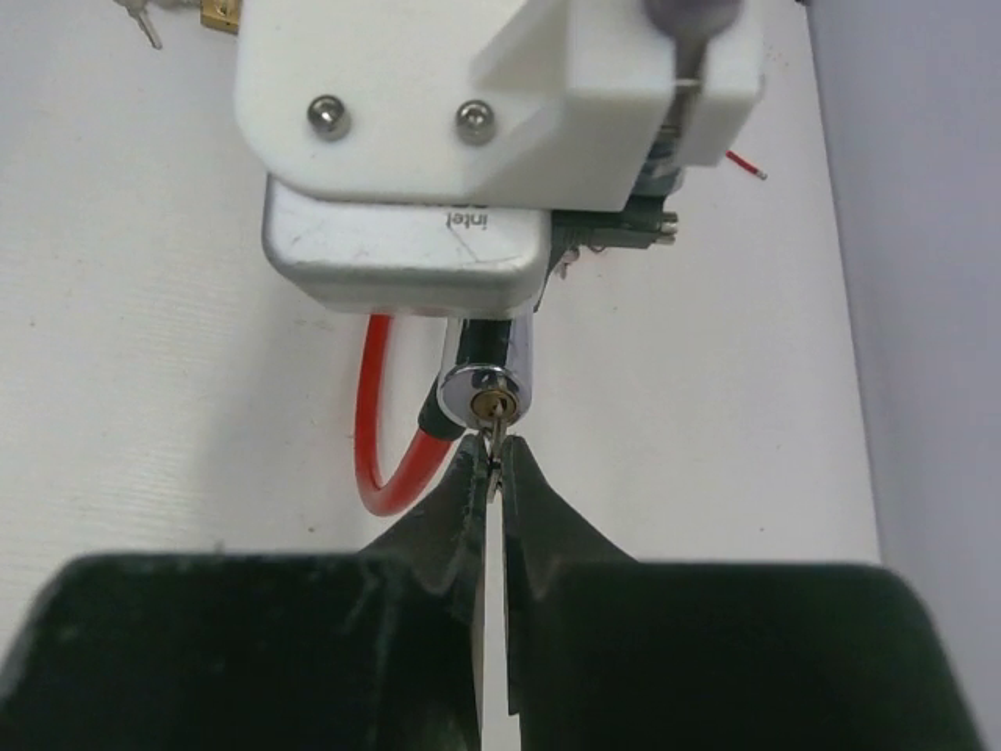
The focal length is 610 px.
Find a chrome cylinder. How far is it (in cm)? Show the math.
Location: (485, 379)
Endpoints: (440, 372), (530, 372)
Size in the image = 530 − 440 = 90 px
Real size ≈ 2.3 cm
Distance from the camera = focal length × real size ÷ size in the image = 610 × 2.3 ÷ 90 = 15.6 cm
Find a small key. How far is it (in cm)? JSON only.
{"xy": [147, 27], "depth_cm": 34.8}
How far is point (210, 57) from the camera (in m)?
0.362
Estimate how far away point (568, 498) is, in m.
0.396
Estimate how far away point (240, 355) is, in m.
0.325
